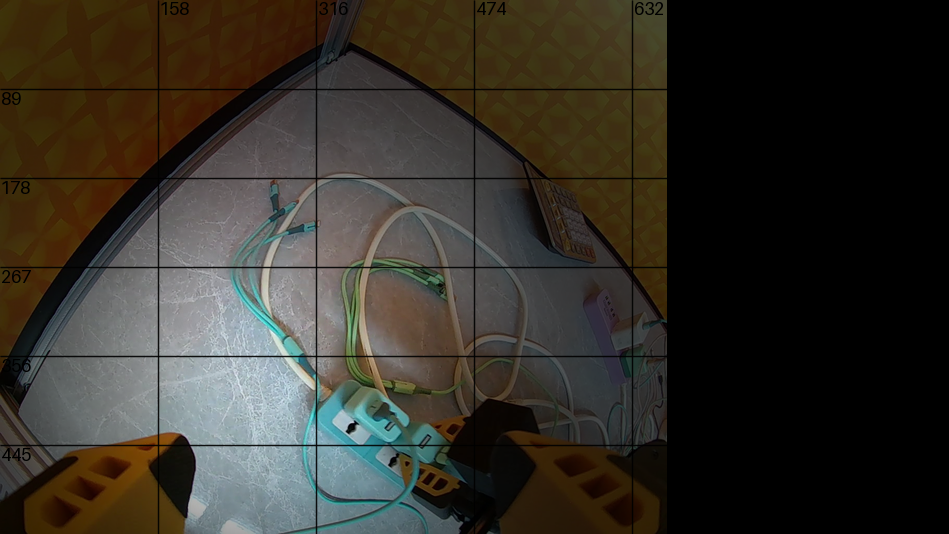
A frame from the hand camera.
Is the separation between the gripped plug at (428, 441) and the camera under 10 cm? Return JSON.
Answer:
{"answer": false}
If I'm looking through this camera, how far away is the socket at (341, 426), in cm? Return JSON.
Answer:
{"answer_cm": 27.0}
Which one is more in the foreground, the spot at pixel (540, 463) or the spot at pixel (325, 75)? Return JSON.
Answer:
{"answer": "spot at pixel (540, 463)"}
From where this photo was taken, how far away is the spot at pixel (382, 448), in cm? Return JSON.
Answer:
{"answer_cm": 26.6}
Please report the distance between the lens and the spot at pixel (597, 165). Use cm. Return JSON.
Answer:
{"answer_cm": 43.4}
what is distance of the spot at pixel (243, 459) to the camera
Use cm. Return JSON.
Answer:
{"answer_cm": 27.4}
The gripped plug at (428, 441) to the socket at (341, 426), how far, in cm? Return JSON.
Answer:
{"answer_cm": 7.4}
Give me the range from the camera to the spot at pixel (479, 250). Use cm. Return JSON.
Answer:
{"answer_cm": 41.2}
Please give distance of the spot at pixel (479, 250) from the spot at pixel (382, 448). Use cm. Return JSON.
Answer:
{"answer_cm": 27.0}
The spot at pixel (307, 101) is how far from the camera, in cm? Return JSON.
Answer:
{"answer_cm": 43.1}
